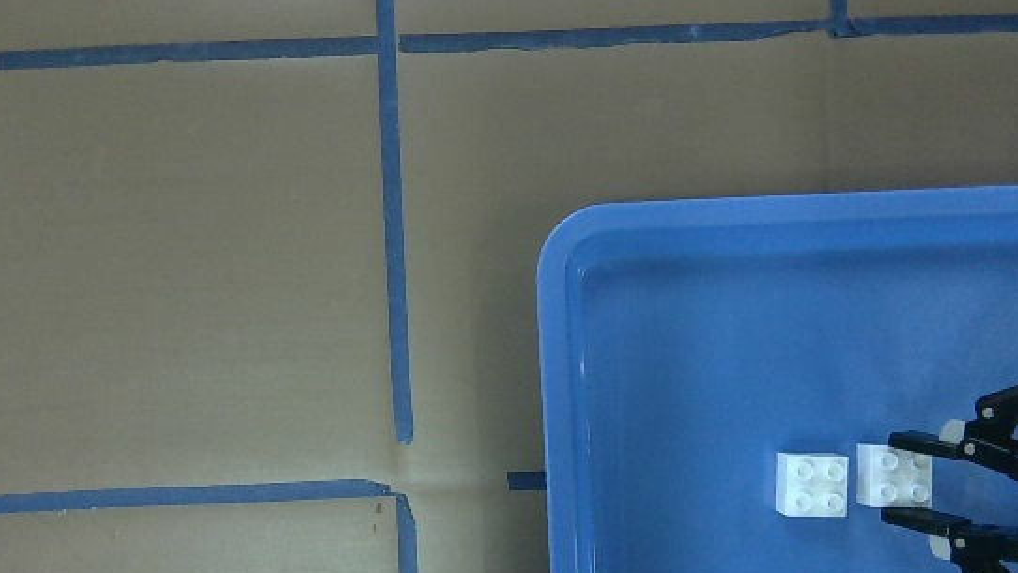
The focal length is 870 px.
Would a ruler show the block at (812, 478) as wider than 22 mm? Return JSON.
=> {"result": true}
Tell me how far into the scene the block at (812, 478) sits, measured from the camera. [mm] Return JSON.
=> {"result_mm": 454}
